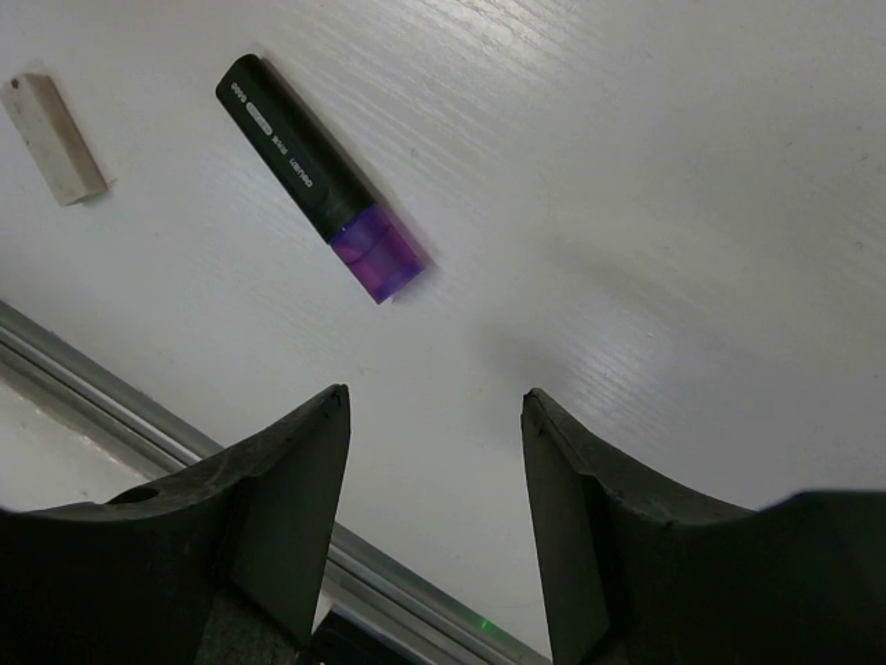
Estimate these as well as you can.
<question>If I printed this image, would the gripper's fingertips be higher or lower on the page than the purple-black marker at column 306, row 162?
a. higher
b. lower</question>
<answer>b. lower</answer>
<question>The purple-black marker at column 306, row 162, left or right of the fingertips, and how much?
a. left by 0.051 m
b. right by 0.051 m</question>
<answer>a. left by 0.051 m</answer>
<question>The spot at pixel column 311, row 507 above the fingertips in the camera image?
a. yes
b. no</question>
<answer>b. no</answer>
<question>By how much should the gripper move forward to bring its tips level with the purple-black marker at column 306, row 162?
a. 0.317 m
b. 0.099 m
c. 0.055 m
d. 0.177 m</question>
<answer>b. 0.099 m</answer>
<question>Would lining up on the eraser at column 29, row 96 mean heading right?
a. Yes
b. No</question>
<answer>b. No</answer>
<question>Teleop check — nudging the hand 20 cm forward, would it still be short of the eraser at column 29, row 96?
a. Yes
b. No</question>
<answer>b. No</answer>
